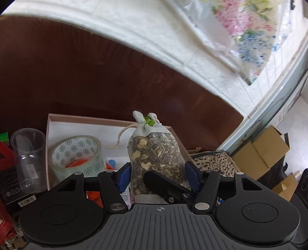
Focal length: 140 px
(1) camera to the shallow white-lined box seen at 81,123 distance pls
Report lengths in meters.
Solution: 0.204
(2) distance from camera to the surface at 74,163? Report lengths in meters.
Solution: 0.215
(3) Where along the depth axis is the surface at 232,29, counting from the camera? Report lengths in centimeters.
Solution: 18.9
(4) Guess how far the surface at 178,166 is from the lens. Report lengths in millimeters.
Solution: 138
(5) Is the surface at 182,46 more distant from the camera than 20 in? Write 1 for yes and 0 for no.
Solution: 0
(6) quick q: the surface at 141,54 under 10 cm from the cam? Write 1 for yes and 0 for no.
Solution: 0
